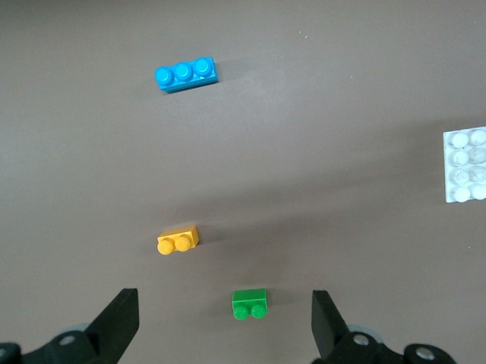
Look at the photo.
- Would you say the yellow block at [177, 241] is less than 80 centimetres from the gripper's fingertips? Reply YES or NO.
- YES
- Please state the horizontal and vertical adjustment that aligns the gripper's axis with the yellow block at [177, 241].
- left: 10.6 centimetres; down: 6.3 centimetres
